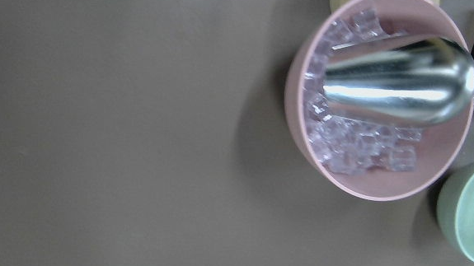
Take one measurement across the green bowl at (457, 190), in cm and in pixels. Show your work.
Actual size ≈ 11.0 cm
Opposite edges: (461, 168), (461, 252)
Apparent size = 252 - 168 = 84 px
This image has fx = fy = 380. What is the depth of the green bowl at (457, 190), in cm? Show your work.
Depth = focal length × actual size / apparent size = 380 × 11.0 / 84 = 49.8 cm
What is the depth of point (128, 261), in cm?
39.9
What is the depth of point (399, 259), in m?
0.50
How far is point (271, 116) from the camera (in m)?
0.44
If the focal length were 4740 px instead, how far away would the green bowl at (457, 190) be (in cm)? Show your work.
Depth = focal length × actual size / apparent size = 4740 × 11.0 / 84 = 620.7 cm
